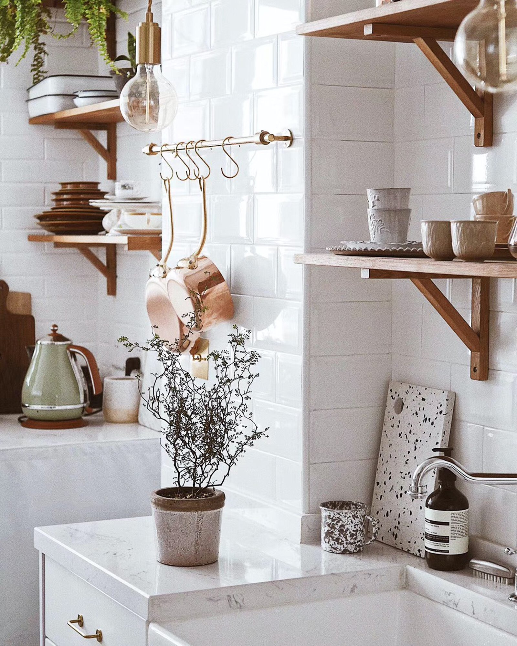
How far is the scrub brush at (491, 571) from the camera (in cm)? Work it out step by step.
Edges: (469, 565), (513, 577)
Real span across the line of sight ≈ 7.7 cm
Span in pixels = sqrt((513 - 469)^2 + (577 - 565)^2) = 46 px
Focal length ≈ 1570 px
Depth = focal length * real span / span in pixels = 1570 * 7.7 / 46 = 262.8 cm
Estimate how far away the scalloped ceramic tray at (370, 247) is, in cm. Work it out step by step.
Edges: (326, 249), (423, 249)
Real span across the line of sight ≈ 15.6 cm
Span in pixels = 423 - 326 = 97 px
Depth = focal length * real span / span in pixels = 1570 * 15.6 / 97 = 252.5 cm
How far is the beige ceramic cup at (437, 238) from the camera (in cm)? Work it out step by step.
Edges: (437, 220), (437, 260)
Real span across the line of sight ≈ 6.0 cm
Span in pixels = 260 - 220 = 40 px
Depth = focal length * real span / span in pixels = 1570 * 6.0 / 40 = 235.5 cm
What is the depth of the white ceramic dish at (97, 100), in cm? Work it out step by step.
Edges: (74, 98), (116, 98)
Real span across the line of sight ≈ 10.3 cm
Span in pixels = 116 - 74 = 42 px
Depth = focal length * real span / span in pixels = 1570 * 10.3 / 42 = 385.0 cm
